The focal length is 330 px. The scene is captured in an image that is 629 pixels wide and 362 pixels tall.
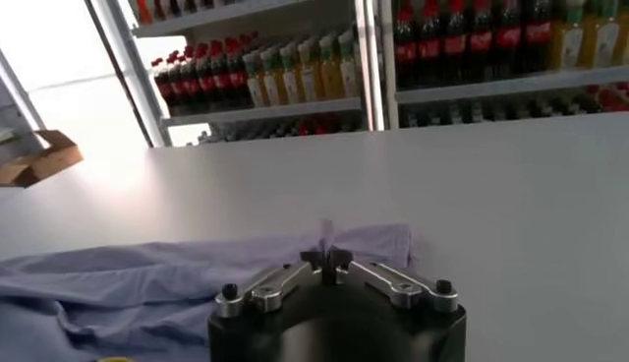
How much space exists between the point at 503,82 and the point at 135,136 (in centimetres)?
235.6

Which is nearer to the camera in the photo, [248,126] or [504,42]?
[504,42]

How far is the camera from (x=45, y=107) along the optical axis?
2.534 m

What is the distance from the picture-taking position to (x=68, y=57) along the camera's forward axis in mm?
2198

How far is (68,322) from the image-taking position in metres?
0.309

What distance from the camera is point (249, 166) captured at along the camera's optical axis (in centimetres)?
59.2

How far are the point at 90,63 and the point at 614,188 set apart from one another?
2707 mm

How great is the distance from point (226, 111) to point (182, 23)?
1.139ft

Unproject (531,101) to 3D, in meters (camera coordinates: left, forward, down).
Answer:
(-0.756, 1.147, -0.293)

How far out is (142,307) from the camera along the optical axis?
32.4 centimetres

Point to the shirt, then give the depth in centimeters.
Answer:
(147, 289), 34.0 centimeters

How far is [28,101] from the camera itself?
8.436 feet

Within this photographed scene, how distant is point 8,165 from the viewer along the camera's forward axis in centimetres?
241.2

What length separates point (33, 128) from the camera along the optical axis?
269.3 centimetres

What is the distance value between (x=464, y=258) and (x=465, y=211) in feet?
0.247

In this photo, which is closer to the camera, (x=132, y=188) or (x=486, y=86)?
(x=132, y=188)

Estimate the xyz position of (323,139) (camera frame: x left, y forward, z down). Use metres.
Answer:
(-0.011, 0.635, -0.088)

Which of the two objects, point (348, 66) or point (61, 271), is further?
point (348, 66)
